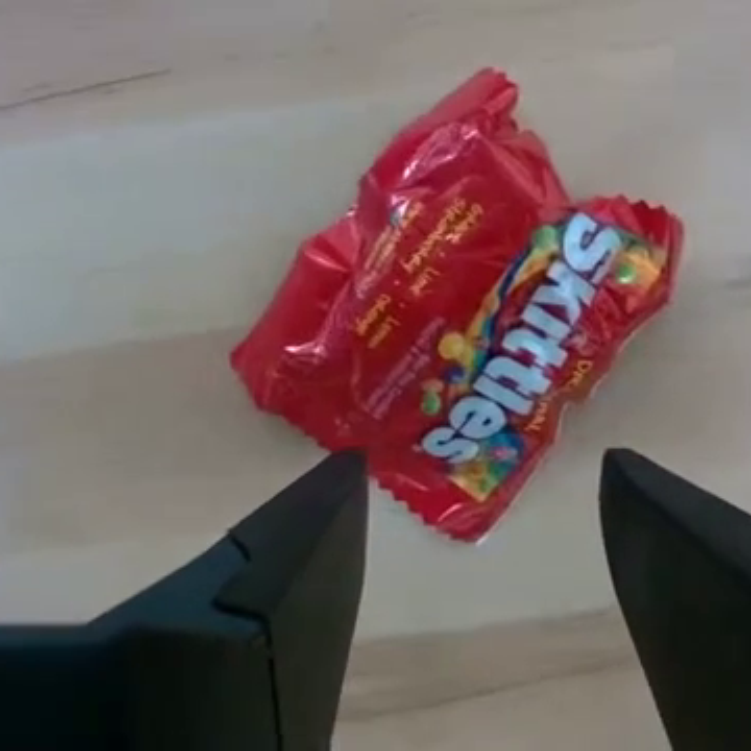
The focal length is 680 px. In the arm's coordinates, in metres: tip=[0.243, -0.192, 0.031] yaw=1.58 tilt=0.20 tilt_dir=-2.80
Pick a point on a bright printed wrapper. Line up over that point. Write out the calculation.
Bright printed wrapper: pixel (462, 305)
Where the gripper would land: (499, 437)
Offset right in the picture ≈ -0.008 m
Offset up in the picture ≈ 0.028 m
Picture right, in the arm's axes = (cos(yaw), sin(yaw)) = (cos(1.58), sin(1.58)) = (-0.009, 1.000)
Picture up, in the arm's axes = (-sin(yaw), cos(yaw)) = (-1.000, -0.009)
Move = offset right · picture right + offset up · picture up = -0.008 · (-0.009, 1.000) + 0.028 · (-1.000, -0.009) = (-0.028, -0.008) m
New position = tip + move = (0.243, -0.192) + (-0.028, -0.008) = (0.215, -0.200) m
Length of the move = √((-0.028)² + (-0.008)²) = 0.029 m
Lined up already (within 0.02 m)? 0.029 ≥ 0.02, so no
